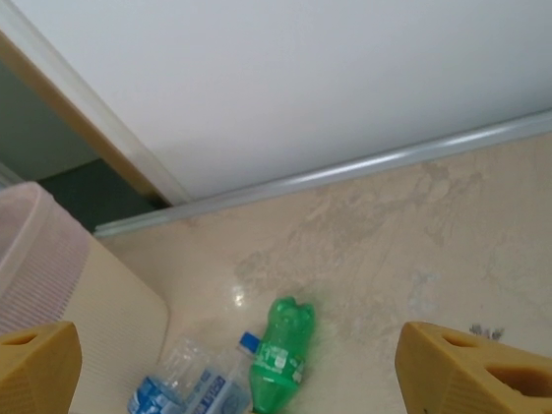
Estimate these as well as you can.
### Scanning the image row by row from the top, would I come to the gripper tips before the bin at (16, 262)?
no

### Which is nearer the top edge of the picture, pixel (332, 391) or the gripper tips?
the gripper tips

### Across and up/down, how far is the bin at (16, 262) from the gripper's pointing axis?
9.7 inches to the left, then 7.2 inches down

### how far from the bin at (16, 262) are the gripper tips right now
approx. 16.4 inches

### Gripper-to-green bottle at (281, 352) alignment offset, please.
2.0 inches to the right, then 11.5 inches down

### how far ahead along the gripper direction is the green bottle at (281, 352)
approx. 10.2 inches

